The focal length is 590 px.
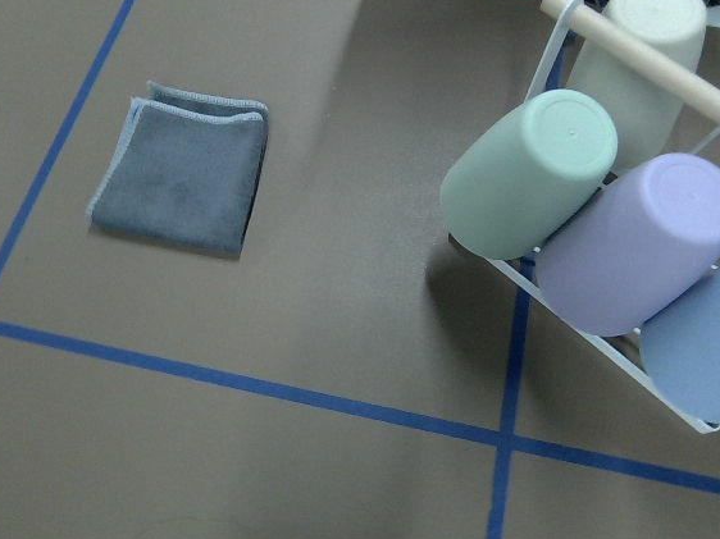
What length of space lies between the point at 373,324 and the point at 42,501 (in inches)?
9.98

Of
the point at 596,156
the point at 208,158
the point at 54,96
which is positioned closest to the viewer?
the point at 596,156

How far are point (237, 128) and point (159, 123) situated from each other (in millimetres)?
67

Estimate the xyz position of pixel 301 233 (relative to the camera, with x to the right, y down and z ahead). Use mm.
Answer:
(-46, -28, 462)

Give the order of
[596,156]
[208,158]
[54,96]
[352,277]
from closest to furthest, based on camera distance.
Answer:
[596,156] → [352,277] → [208,158] → [54,96]

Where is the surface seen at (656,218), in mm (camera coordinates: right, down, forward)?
(145, -25, 292)

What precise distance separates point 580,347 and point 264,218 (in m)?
0.256

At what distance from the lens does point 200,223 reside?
457 mm

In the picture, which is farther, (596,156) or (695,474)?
(695,474)

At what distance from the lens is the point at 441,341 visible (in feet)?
1.401

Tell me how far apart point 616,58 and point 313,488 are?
1.047 feet

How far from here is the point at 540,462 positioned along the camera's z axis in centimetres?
39.4

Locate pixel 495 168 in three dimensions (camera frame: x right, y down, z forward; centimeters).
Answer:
(7.4, -5.6, 32.8)

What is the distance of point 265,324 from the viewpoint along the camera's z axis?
0.435 meters

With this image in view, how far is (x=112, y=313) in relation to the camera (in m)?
0.441

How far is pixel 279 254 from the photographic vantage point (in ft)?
1.495

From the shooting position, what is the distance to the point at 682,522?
14.88 inches

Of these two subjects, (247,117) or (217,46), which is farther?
(217,46)

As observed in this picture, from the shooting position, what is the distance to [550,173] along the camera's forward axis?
30.0cm

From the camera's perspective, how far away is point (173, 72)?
0.525 m

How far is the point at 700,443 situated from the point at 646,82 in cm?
23.8

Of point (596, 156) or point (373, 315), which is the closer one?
point (596, 156)

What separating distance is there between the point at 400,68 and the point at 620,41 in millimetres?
234
